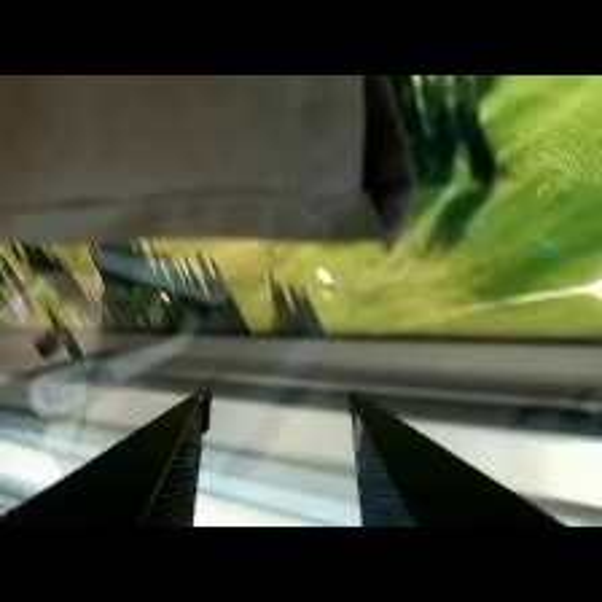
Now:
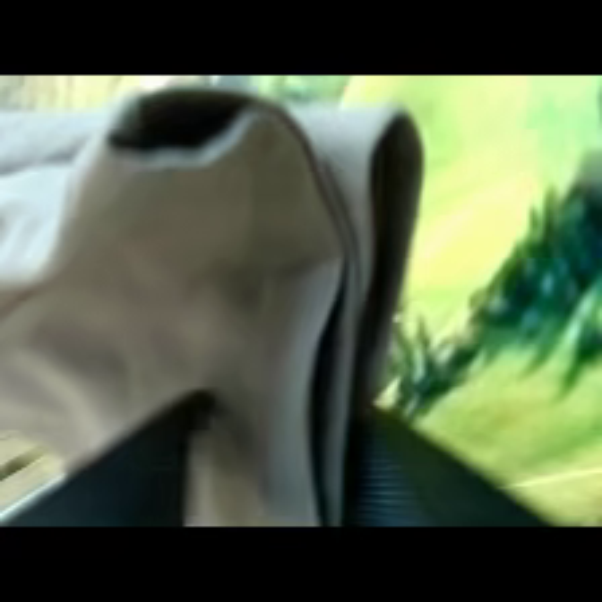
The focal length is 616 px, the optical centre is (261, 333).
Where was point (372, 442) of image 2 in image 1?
on the gripper
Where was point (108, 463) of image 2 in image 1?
on the gripper
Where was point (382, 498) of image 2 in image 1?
on the gripper
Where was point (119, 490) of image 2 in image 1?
on the gripper
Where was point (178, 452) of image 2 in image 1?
on the gripper
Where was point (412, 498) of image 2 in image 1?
on the gripper
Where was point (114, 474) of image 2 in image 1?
on the gripper
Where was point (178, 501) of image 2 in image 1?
on the gripper
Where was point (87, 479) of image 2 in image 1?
on the gripper
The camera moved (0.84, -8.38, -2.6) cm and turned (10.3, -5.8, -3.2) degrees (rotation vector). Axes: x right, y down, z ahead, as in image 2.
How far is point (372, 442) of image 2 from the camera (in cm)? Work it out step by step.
Match in image 1: it moves with the camera, so can't triangulate
Depth ~ 13.1 cm
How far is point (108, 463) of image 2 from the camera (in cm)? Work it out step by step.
Match in image 1: it moves with the camera, so can't triangulate
Depth ~ 12.0 cm
